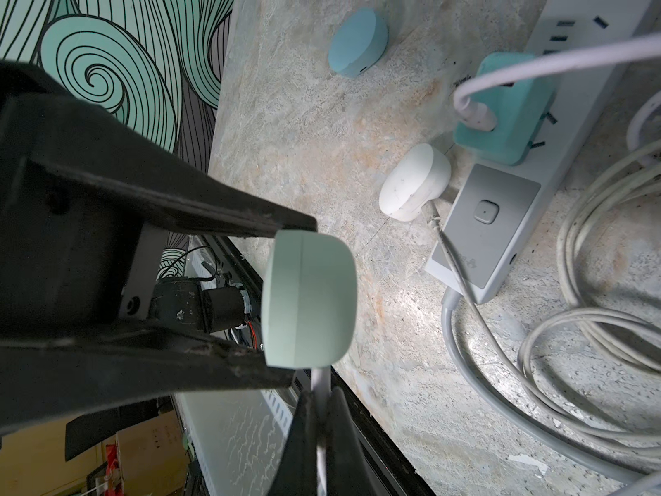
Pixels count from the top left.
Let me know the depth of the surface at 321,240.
Estimated at 0.077 meters.
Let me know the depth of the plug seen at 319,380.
Estimated at 0.087 meters.
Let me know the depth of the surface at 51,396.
Estimated at 0.060 meters.
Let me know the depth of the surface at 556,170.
Estimated at 0.157 meters.
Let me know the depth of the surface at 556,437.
Estimated at 0.182 meters.
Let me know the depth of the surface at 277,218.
Estimated at 0.088 meters.
